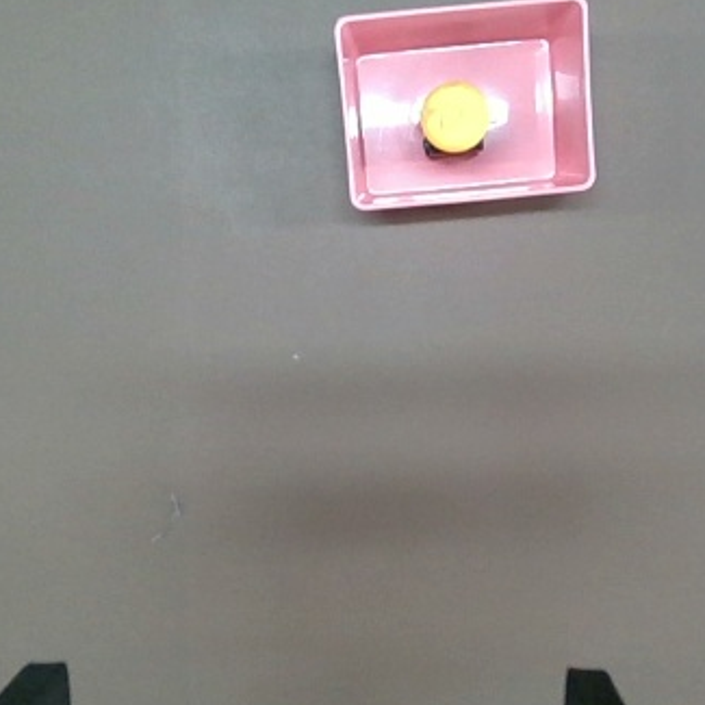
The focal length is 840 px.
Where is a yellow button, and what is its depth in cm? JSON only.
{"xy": [454, 122], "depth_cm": 47.1}
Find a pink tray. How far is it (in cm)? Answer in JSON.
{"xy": [521, 50], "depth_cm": 53.6}
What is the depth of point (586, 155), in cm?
49.6
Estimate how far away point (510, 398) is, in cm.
58.3
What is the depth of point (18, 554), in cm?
60.3
